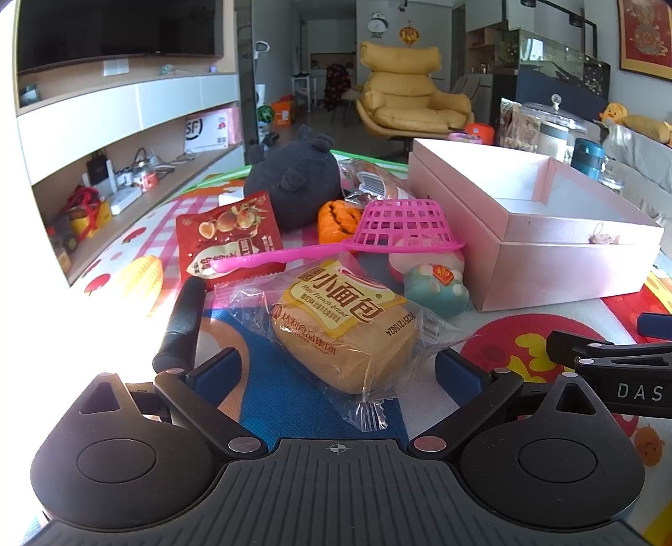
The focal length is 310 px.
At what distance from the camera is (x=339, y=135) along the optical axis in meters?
3.059

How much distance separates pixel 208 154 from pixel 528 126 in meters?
1.672

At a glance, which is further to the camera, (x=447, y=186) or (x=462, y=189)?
(x=447, y=186)

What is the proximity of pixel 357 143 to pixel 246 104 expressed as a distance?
1.118 meters

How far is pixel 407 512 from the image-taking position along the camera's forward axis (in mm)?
41

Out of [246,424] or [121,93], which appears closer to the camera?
[246,424]

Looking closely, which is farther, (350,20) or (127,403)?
(350,20)

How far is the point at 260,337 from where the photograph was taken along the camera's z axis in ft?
0.562

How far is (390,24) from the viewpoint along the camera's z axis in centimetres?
390.2

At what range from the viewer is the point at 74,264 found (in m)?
0.730

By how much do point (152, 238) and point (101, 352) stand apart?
0.143 meters

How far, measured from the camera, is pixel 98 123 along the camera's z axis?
705 mm

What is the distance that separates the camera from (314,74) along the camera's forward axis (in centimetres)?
460.0

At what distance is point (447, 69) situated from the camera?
4076 millimetres

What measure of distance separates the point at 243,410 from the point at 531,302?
0.192 m

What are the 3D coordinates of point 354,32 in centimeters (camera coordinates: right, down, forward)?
(32.7, -435.4, 434.2)

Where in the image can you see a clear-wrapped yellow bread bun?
(342, 326)

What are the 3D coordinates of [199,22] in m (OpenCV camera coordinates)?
(-0.783, -1.456, 1.223)
